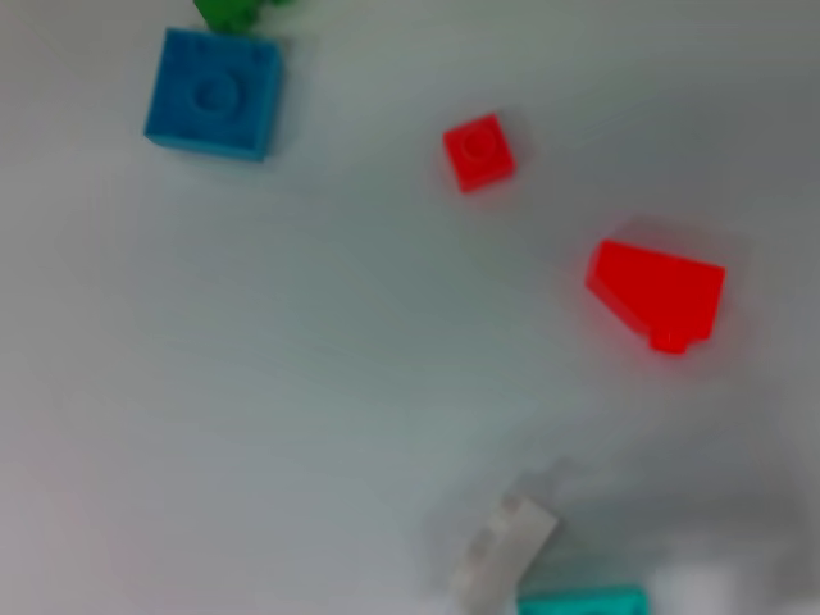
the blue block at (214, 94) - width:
3.4 centimeters.
